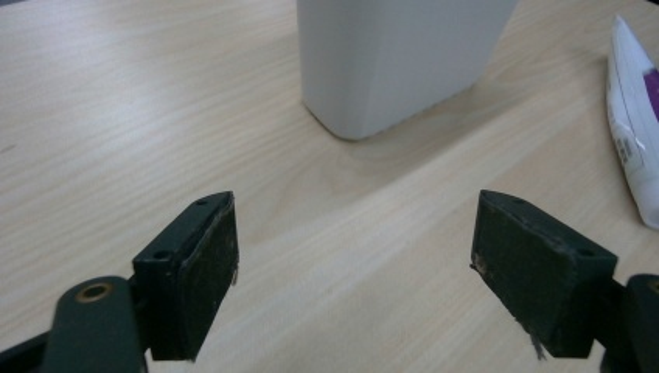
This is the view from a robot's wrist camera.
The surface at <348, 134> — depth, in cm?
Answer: 22 cm.
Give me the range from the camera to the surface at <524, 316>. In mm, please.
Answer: 75 mm.
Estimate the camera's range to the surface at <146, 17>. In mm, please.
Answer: 315 mm.
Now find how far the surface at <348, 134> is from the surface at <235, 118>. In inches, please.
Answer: 3 in.
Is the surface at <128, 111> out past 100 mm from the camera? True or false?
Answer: True.
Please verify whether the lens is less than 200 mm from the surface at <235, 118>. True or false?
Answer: False.
